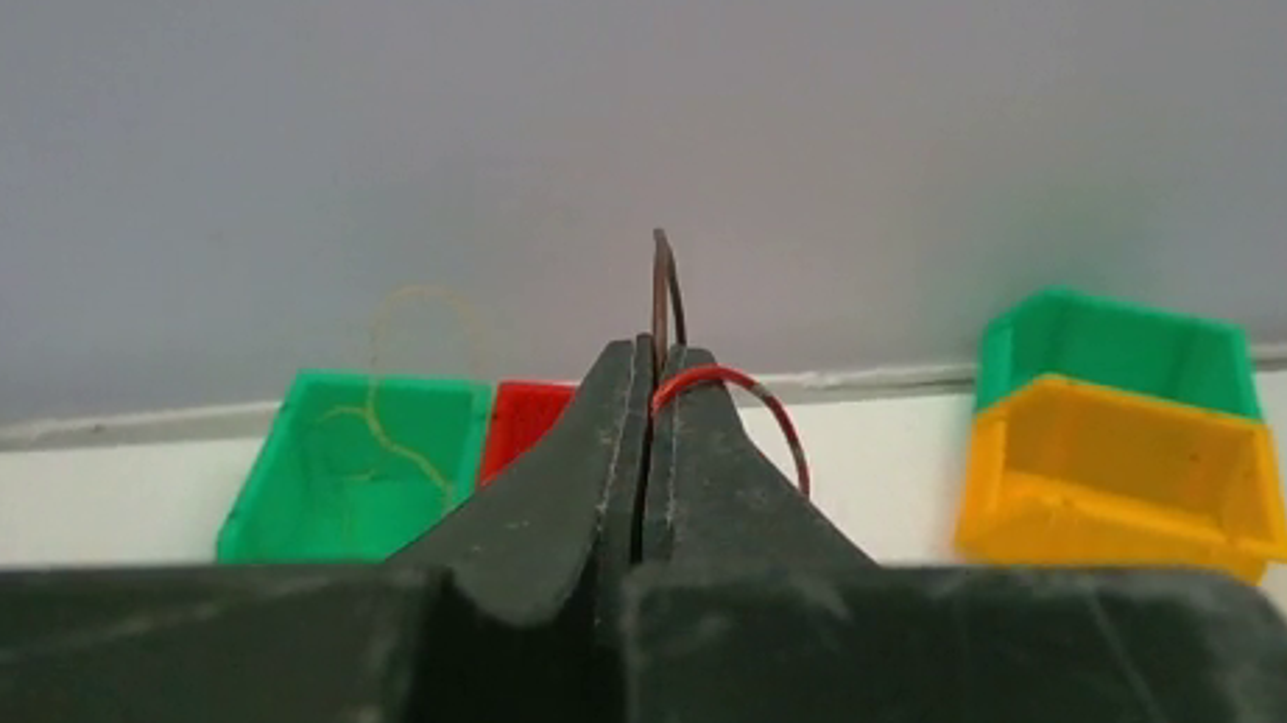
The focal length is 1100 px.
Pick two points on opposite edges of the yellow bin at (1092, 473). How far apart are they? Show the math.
Actual span ≈ 18.0 cm
Opposite edges: (969, 465), (1281, 489)
Span in the image = √((1281 - 969)² + (489 - 465)²) = 313 px
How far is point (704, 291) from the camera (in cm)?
78.8
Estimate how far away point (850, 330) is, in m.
0.833
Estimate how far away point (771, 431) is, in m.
0.774
